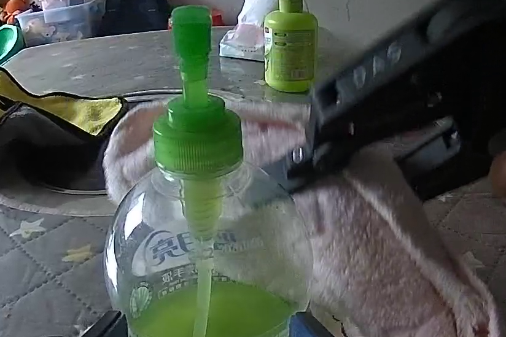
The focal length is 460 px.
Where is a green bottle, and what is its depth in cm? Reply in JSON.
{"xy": [290, 28], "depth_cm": 51.4}
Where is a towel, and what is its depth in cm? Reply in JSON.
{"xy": [389, 280], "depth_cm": 18.1}
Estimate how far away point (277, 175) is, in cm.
20.3
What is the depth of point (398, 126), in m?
0.170
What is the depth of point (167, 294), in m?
0.148
